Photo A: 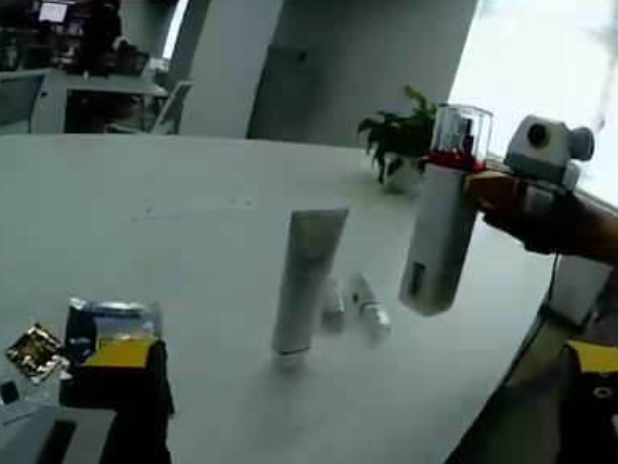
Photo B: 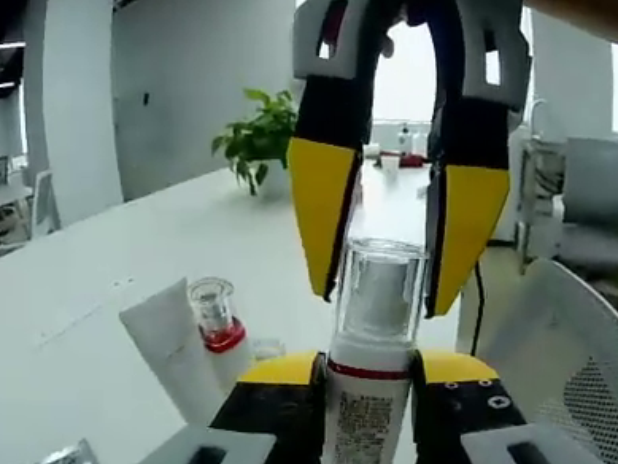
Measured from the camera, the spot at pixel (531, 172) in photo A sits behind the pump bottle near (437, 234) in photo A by 38 mm.
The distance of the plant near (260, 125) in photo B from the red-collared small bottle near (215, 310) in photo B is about 848 mm.
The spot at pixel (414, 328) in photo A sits 458 mm from the camera.
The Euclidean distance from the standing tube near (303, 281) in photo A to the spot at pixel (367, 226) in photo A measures 512 mm.
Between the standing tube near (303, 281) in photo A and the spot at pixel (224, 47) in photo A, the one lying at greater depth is the spot at pixel (224, 47) in photo A.
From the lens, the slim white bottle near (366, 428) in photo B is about 100 mm away.
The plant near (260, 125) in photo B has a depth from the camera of 1005 mm.
